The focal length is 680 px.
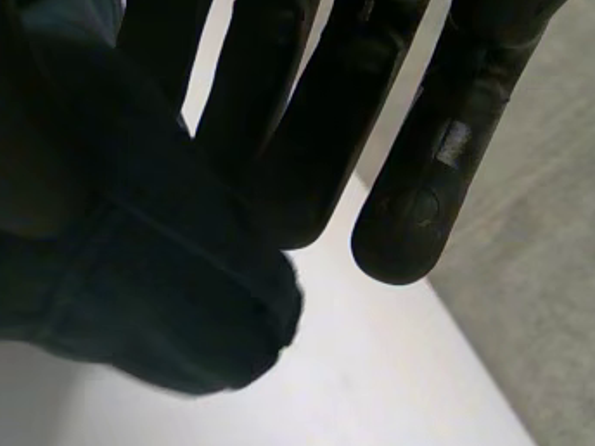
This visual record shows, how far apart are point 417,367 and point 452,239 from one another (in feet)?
0.62

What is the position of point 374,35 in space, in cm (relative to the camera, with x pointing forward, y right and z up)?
(13.4, 1.4, 3.5)

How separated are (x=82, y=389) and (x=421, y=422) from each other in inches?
11.70

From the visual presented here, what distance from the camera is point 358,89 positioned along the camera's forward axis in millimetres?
133

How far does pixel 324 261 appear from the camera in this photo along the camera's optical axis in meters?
0.57

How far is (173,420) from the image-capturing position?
1.078 feet

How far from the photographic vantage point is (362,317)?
1.830 ft

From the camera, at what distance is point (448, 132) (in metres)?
0.12

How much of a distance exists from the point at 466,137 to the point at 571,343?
580 millimetres

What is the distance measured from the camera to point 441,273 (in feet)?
2.38

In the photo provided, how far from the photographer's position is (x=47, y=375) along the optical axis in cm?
28.9

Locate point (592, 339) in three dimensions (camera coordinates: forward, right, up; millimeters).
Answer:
(640, 257, -104)

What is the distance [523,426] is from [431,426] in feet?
0.59

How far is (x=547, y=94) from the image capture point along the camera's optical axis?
685 mm

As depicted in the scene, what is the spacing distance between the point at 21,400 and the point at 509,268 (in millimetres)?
523

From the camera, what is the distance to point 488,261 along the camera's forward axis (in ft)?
2.29

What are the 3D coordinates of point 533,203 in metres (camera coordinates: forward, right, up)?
(0.681, 0.218, 0.017)

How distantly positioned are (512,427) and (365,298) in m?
0.19
